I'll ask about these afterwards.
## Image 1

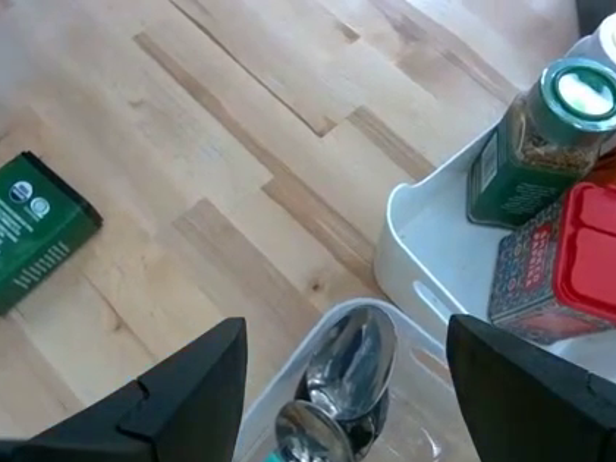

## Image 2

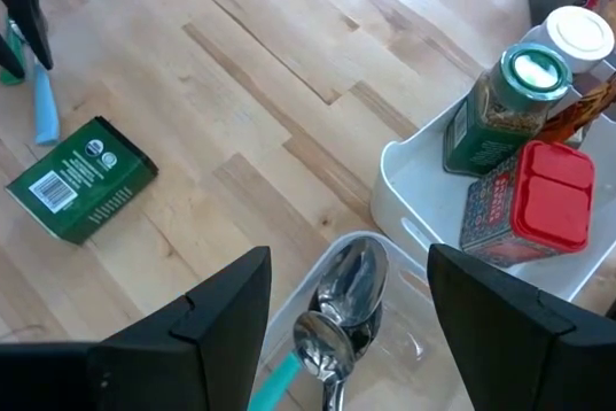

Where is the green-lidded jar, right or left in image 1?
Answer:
Right.
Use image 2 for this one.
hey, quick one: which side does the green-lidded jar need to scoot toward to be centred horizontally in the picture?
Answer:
Left.
